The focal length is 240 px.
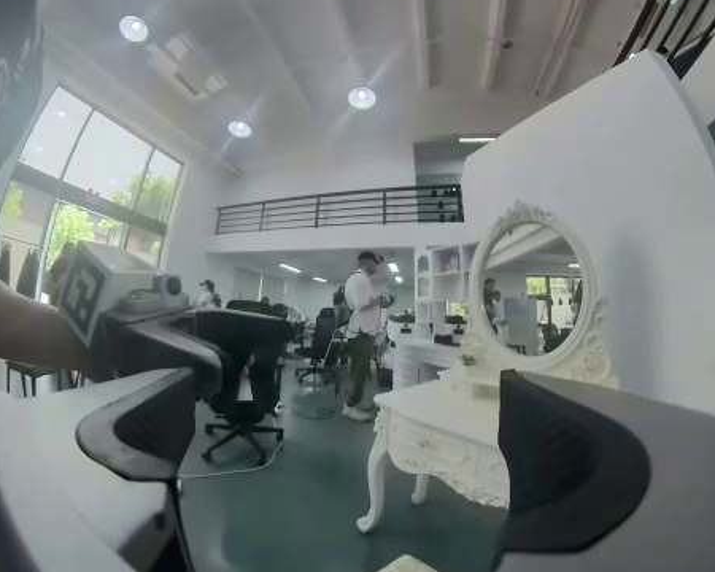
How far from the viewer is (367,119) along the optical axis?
14.698ft

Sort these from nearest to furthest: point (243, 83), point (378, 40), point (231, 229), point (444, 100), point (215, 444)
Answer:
point (215, 444), point (378, 40), point (243, 83), point (444, 100), point (231, 229)

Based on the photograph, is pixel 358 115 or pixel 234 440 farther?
pixel 358 115

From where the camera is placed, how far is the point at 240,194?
5.38 meters

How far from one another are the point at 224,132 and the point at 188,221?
7.308 feet

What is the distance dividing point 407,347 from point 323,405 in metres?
1.18

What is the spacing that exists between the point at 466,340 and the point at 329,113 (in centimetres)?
518.9

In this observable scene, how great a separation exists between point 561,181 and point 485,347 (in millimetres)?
1064

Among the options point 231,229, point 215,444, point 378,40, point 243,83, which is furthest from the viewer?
point 231,229

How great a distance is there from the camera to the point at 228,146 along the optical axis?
4.78 metres

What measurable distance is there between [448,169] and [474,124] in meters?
1.07

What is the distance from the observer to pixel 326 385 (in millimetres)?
3408

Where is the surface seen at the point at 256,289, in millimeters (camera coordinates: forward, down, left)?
(6677, 160, 2929)

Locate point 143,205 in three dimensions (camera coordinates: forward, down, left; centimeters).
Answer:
(373.0, -152.7, 441.3)

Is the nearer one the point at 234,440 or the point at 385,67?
the point at 234,440

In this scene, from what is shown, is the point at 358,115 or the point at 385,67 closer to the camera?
the point at 385,67

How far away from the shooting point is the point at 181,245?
14.800ft

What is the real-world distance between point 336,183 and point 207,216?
3.28m

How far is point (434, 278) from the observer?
2.85 meters

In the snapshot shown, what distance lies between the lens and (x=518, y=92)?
3.54 metres

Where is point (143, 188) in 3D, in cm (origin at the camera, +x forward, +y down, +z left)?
(363.9, -188.4, 441.3)

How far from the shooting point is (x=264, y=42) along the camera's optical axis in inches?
102.69

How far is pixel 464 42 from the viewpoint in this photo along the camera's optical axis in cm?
276.7
